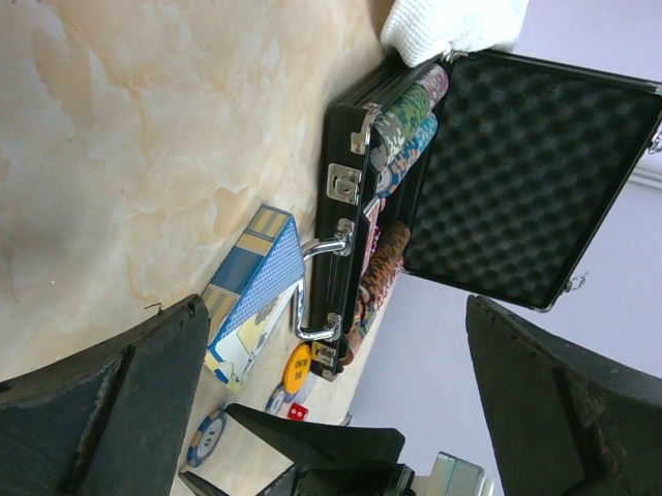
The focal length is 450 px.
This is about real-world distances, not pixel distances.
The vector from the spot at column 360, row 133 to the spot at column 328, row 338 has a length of 20.2 centimeters.
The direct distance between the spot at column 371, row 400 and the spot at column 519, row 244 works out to 60.7 centimeters.
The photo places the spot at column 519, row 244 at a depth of 54.7 centimeters.
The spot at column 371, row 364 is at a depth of 103.2 centimeters.
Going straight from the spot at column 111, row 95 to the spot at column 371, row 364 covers 96.0 centimeters.
